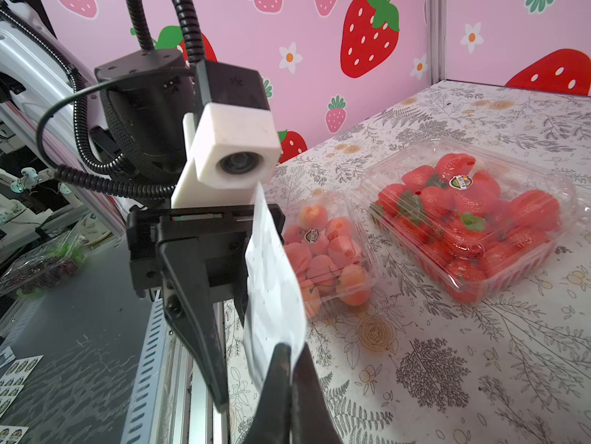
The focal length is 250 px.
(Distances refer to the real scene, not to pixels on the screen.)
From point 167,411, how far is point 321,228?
282 millimetres

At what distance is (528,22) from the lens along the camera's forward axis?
0.520 m

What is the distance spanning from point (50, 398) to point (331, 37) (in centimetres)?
88.1

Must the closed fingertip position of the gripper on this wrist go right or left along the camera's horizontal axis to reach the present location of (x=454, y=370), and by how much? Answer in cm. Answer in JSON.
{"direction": "right", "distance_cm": 15.0}

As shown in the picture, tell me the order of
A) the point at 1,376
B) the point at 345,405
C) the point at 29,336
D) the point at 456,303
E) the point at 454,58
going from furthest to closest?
the point at 454,58 > the point at 29,336 > the point at 1,376 > the point at 456,303 > the point at 345,405

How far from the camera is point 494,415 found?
20.9cm

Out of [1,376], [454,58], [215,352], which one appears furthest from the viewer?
[454,58]

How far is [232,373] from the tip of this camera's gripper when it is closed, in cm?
25.8

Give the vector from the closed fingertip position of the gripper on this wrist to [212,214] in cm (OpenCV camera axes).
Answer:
(-5.0, -5.4, 5.9)

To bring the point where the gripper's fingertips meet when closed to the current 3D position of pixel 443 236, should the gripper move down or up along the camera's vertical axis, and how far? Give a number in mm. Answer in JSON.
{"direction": "up", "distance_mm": 34}

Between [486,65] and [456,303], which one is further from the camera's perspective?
[486,65]

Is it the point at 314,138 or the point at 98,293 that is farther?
the point at 314,138

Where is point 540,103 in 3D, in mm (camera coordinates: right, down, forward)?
(468, -210, 483)

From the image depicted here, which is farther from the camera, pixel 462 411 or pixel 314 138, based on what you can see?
pixel 314 138

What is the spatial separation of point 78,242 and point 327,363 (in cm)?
74.7

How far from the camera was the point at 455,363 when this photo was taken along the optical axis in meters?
0.241

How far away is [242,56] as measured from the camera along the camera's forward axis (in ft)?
1.954

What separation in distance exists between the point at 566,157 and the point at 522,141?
6.8 centimetres

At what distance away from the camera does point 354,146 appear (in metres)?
0.622

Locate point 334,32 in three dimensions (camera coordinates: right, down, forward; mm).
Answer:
(101, -458, 640)

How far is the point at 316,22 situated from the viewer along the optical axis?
615 millimetres

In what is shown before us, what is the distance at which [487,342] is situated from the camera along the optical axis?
0.245 metres

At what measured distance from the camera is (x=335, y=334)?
0.981ft

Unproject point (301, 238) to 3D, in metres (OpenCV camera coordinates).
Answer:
(0.007, 0.021, 0.345)

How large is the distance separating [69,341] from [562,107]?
3.208ft

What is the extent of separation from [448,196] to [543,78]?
1.594 ft

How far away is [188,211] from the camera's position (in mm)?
151
